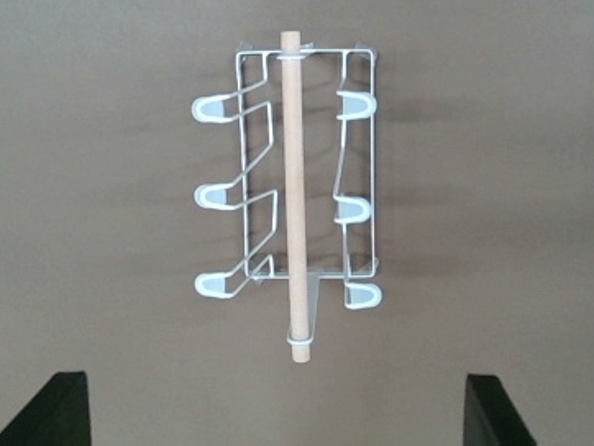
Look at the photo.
the wooden dowel near (291,38) ahead of fingertips along the gripper's axis:
29.0 cm
Hand cam up/down from the gripper axis for the wooden dowel near (291,38):
Up
